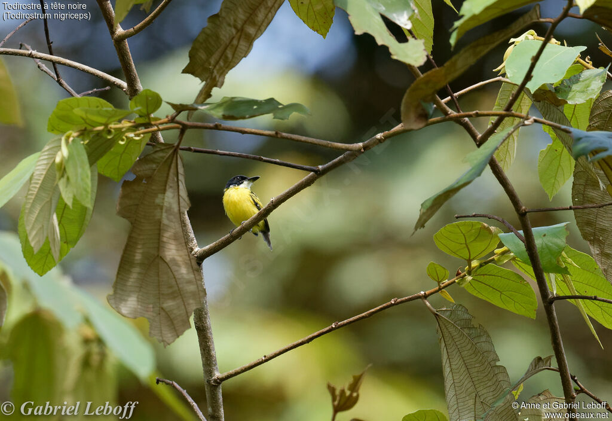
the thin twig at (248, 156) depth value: 75.4 centimeters
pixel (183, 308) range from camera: 72.7 centimeters
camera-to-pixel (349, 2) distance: 68.4 centimeters
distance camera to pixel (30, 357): 68.9 centimeters
